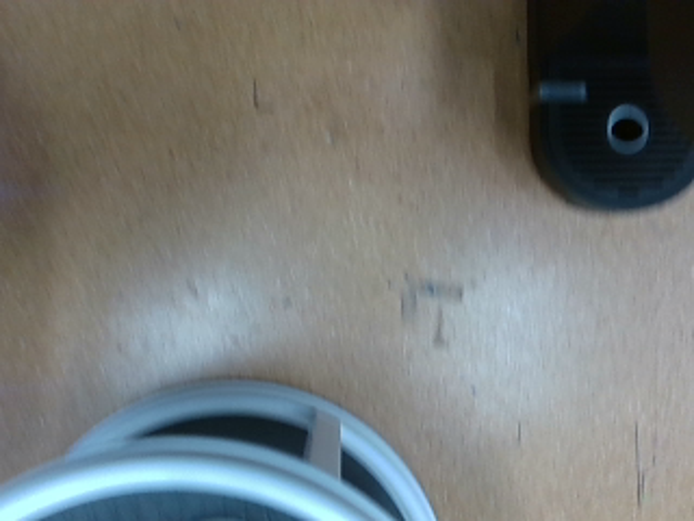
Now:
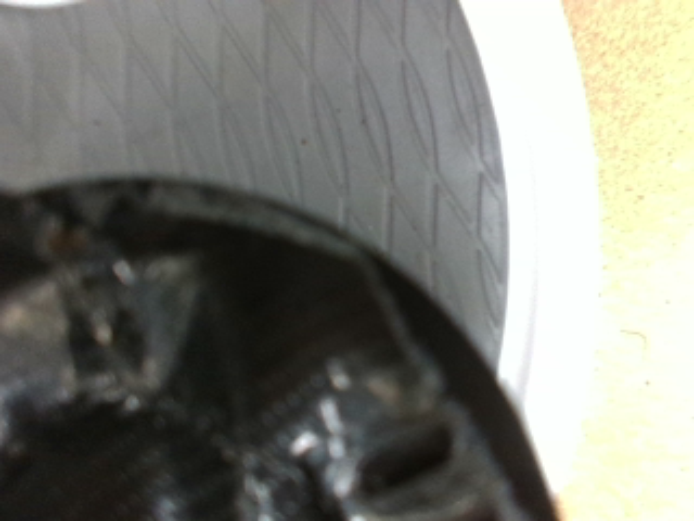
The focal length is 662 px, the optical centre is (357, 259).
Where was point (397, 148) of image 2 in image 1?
out of view
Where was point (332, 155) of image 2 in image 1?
out of view
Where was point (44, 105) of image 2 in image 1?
out of view
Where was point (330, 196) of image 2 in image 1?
out of view
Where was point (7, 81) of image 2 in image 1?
out of view
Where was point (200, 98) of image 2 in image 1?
out of view
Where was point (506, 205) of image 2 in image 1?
out of view
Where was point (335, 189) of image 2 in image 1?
out of view
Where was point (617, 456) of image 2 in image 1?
out of view
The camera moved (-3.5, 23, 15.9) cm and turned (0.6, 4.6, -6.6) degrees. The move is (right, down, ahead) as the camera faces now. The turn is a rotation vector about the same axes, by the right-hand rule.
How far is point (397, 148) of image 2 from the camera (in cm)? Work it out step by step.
Same point in image 1: out of view, so can't triangulate
Depth by eye ≈ 14.4 cm
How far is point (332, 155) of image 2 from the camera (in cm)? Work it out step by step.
Same point in image 1: out of view, so can't triangulate
Depth by eye ≈ 14.3 cm
